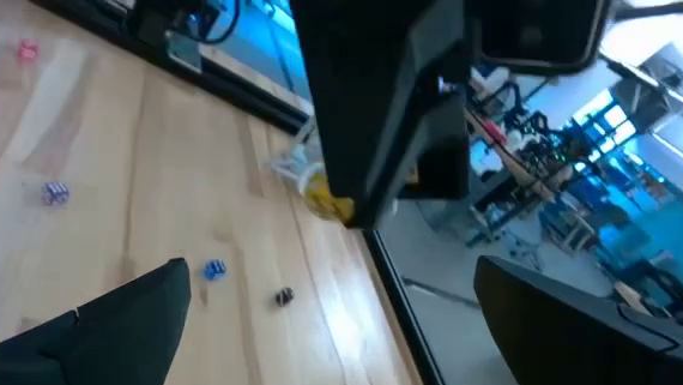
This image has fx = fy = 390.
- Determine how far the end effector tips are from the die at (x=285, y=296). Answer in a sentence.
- The die at (x=285, y=296) sits 0.291 m from the gripper's fingertips.
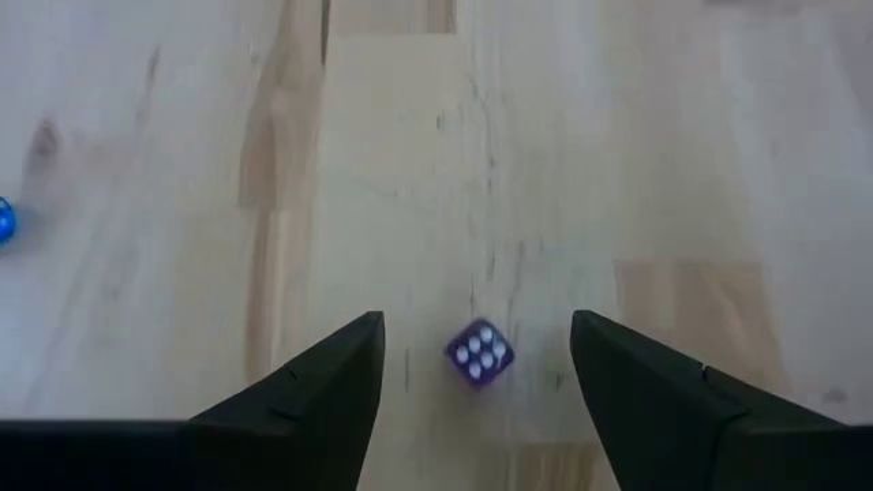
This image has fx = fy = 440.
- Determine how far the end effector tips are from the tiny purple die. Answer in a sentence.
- The tiny purple die sits 0.009 m from the gripper's fingertips.
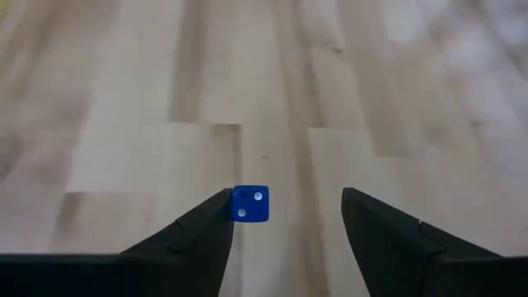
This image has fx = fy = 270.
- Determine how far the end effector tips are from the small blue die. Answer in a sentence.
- The small blue die sits 0.020 m from the gripper's fingertips.
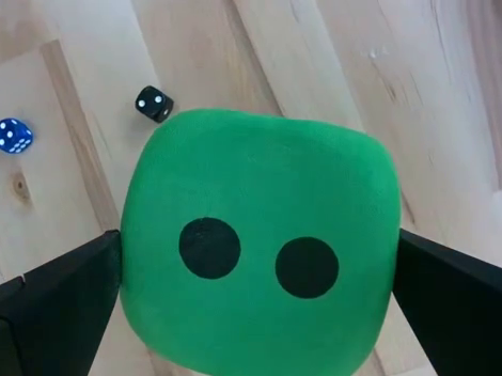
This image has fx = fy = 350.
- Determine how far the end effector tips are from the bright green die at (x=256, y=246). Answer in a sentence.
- The bright green die at (x=256, y=246) sits 0.022 m from the gripper's fingertips.
